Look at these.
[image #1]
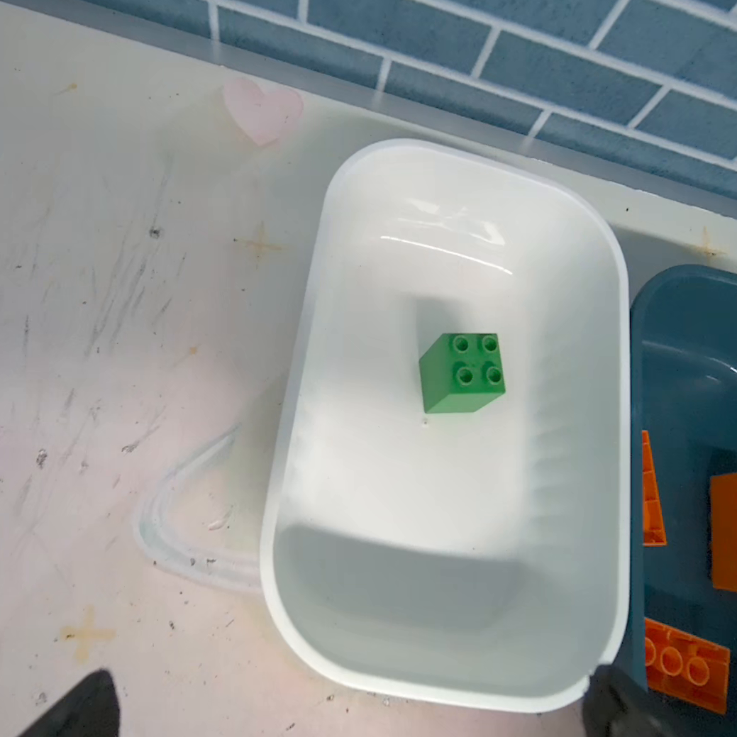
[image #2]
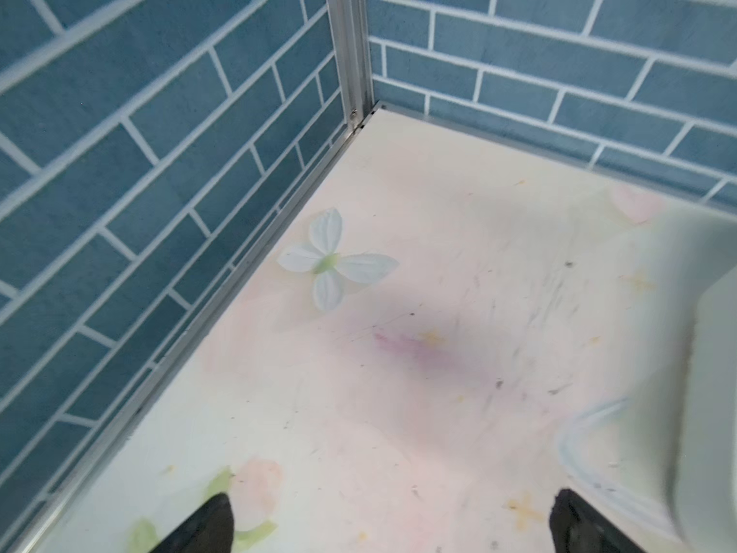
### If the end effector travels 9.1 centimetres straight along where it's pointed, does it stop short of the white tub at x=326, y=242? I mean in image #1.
yes

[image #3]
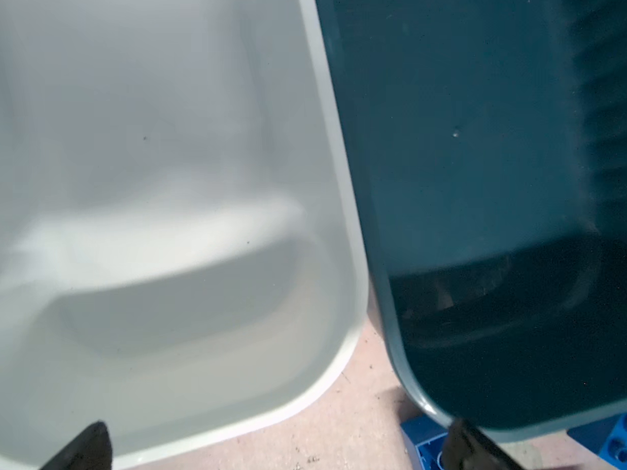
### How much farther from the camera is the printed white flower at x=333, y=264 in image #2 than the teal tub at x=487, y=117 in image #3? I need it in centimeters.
13.6 centimetres

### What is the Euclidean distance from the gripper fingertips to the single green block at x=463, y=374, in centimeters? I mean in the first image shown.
roughly 18.1 centimetres

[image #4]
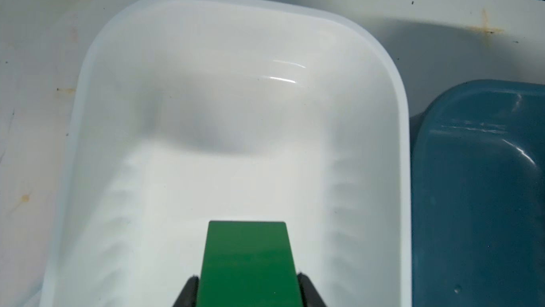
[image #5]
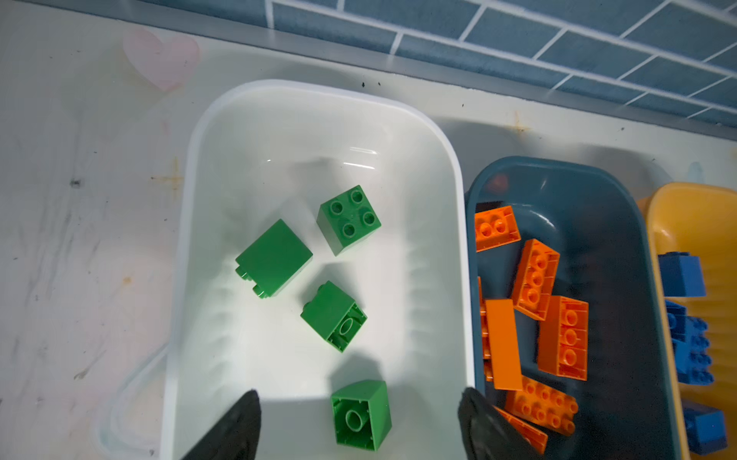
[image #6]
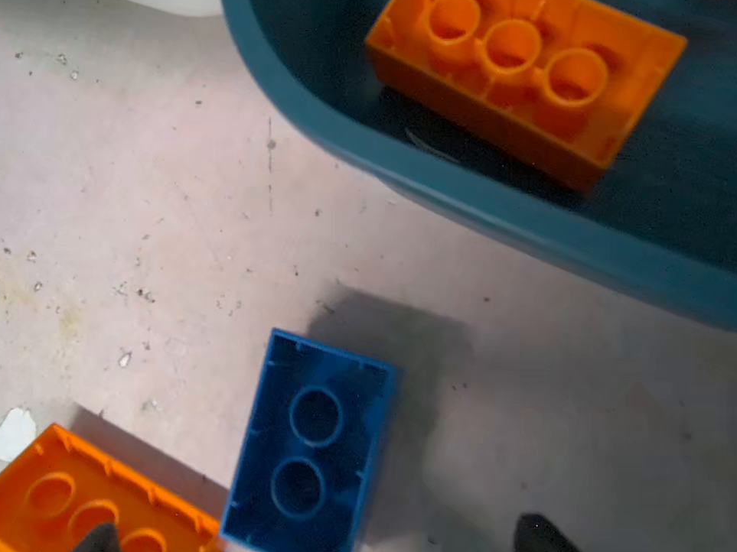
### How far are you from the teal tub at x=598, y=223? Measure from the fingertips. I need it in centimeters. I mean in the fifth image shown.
roughly 26.0 centimetres

